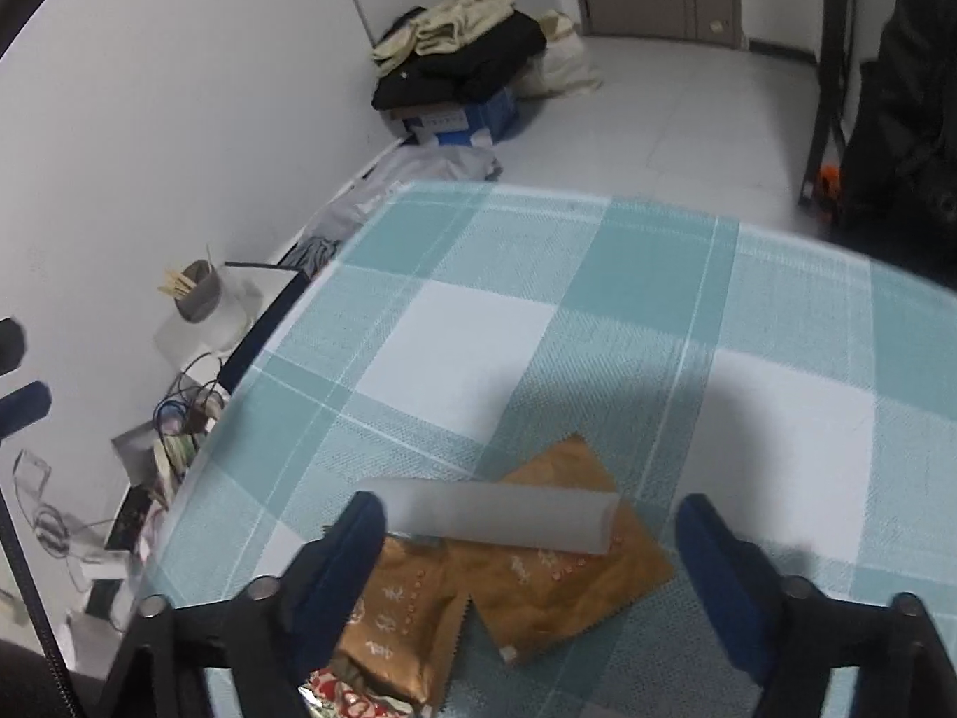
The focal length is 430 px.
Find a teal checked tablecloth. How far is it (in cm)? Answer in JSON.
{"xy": [592, 329], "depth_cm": 17.6}
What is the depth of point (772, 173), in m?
0.858
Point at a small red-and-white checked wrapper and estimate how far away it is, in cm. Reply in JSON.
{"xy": [355, 711], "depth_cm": 10.4}
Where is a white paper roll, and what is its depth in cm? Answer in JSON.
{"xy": [501, 515], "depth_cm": 13.1}
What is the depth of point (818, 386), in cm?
14.2
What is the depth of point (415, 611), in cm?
12.7
